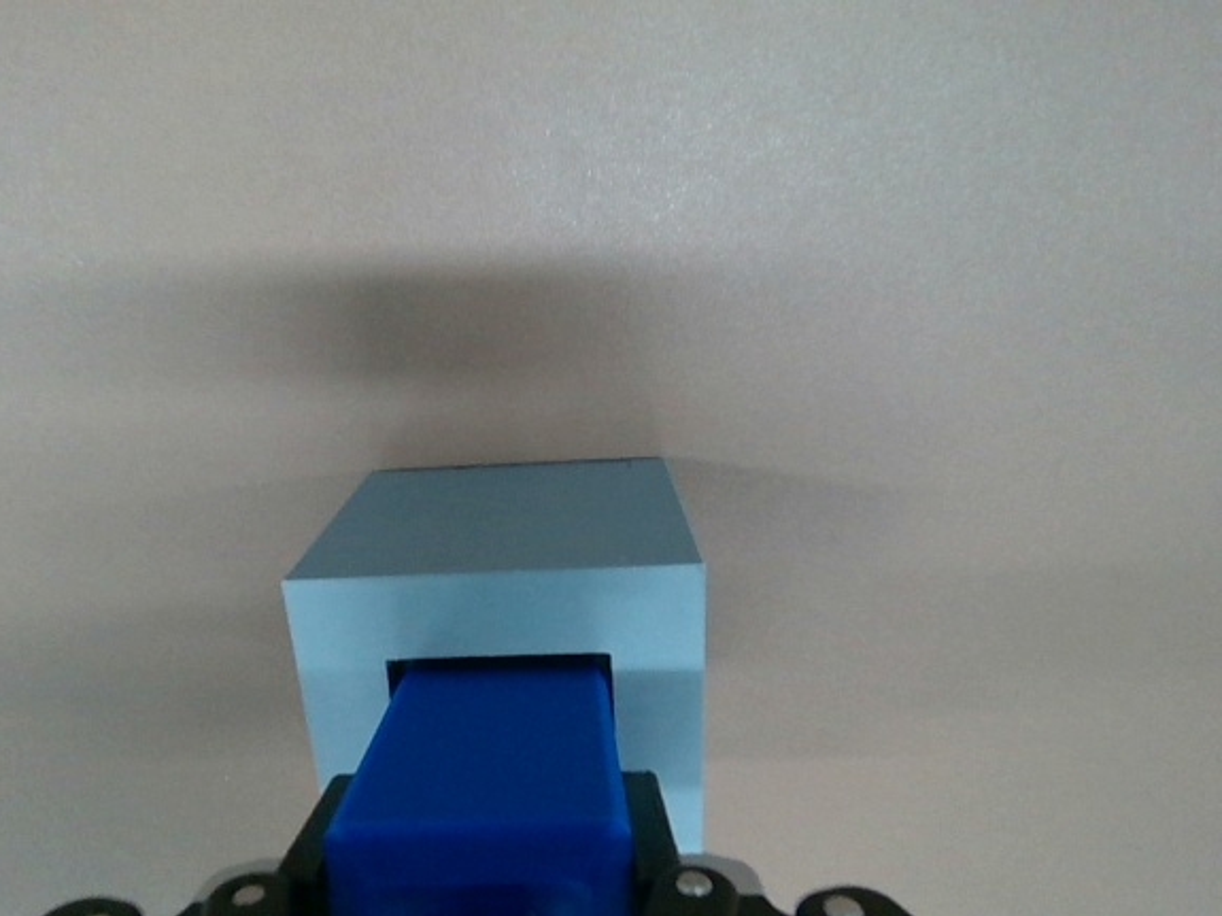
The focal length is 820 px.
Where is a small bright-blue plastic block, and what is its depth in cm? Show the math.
Location: (479, 840)
Edge pixels: (326, 840), (632, 840)
Apparent size = 632 − 326 = 306 px
True size ≈ 4.3 cm
Depth = focal length × true size / apparent size = 820 × 4.3 / 306 = 11.5 cm
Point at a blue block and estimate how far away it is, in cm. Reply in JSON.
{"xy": [572, 557], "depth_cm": 17.8}
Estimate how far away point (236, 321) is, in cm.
23.6
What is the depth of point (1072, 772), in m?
0.275
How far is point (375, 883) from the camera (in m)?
0.113
